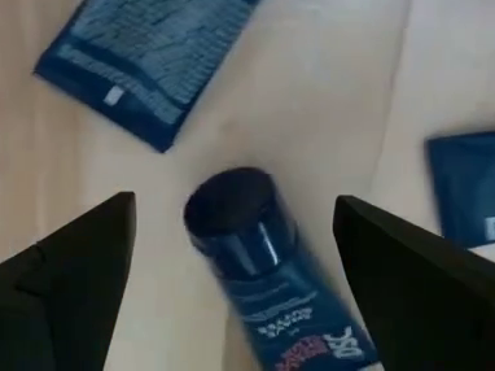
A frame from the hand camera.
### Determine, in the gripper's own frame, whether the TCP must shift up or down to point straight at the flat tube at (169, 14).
up

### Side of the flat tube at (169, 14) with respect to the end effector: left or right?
left

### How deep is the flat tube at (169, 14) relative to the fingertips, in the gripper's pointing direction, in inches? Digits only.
0.6

